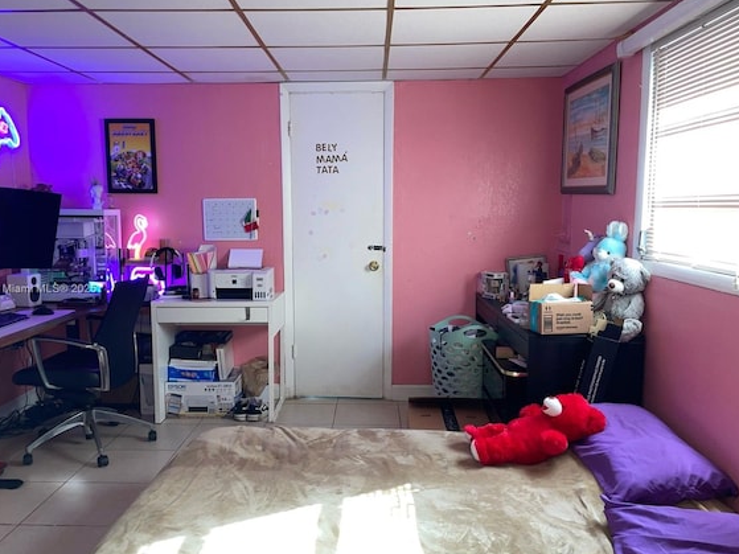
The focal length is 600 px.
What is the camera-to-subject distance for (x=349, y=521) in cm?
186

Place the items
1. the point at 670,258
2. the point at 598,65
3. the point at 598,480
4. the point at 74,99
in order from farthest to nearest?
the point at 74,99
the point at 598,65
the point at 670,258
the point at 598,480

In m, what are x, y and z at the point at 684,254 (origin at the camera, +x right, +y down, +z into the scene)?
(1.32, -0.09, 2.54)

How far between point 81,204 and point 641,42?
3.69m

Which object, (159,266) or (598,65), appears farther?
(159,266)

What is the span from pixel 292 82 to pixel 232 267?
4.48ft

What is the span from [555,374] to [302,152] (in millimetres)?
2364

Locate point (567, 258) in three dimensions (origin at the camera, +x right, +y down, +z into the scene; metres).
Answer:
(1.33, -0.12, 4.04)

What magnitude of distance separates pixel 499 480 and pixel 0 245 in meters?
3.08

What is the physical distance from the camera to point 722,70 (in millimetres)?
2312

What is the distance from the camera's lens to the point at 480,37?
125 inches

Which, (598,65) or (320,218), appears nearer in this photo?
(598,65)

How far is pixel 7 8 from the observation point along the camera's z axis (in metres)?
2.62

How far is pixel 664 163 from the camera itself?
2722mm

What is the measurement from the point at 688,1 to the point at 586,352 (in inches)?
61.7

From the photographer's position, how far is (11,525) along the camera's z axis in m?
2.60

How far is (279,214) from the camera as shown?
4.30m

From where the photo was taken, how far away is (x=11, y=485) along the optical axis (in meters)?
2.93

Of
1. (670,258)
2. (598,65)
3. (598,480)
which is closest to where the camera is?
(598,480)

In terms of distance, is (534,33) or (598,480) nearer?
(598,480)

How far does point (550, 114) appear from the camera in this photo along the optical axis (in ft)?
13.8

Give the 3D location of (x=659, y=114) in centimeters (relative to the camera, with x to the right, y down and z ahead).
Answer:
(132, -74, 278)

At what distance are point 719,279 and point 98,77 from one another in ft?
12.5
